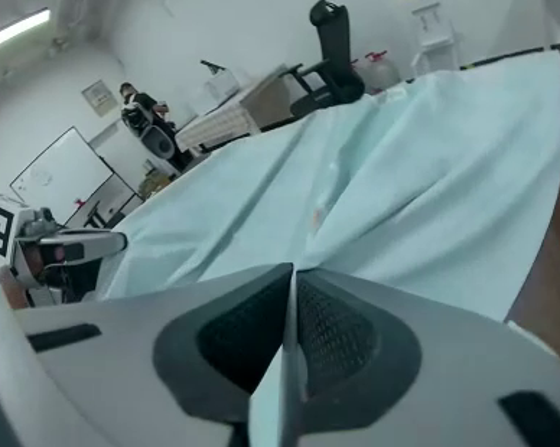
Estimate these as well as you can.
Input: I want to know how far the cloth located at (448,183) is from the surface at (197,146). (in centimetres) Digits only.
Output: 230.5
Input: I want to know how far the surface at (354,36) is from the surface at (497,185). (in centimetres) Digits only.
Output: 209.4
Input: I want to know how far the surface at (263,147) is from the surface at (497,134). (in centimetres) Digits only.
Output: 44.0
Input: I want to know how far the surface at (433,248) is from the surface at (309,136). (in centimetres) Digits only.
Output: 33.3
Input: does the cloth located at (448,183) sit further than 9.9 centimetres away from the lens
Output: yes
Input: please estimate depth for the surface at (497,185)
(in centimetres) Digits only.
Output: 15.2
